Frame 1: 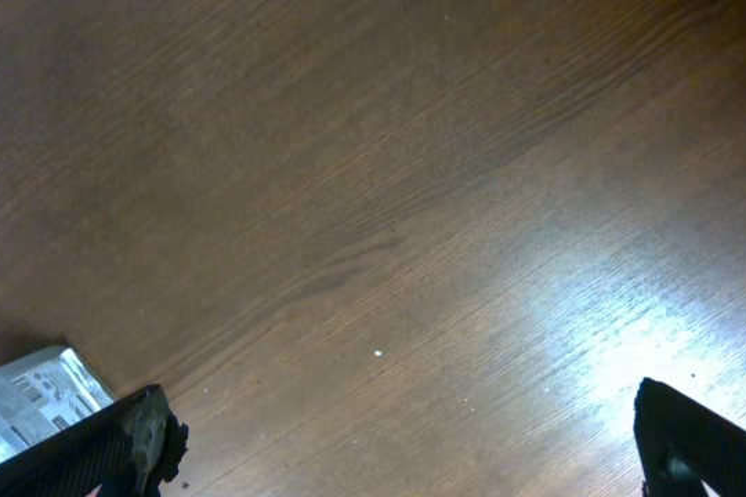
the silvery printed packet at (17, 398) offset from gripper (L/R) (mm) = left 215
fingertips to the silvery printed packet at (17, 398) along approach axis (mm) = 125
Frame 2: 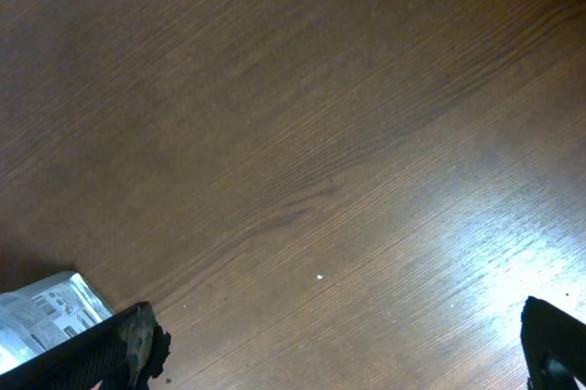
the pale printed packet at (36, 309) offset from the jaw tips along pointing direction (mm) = 127
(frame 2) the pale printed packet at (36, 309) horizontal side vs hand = left
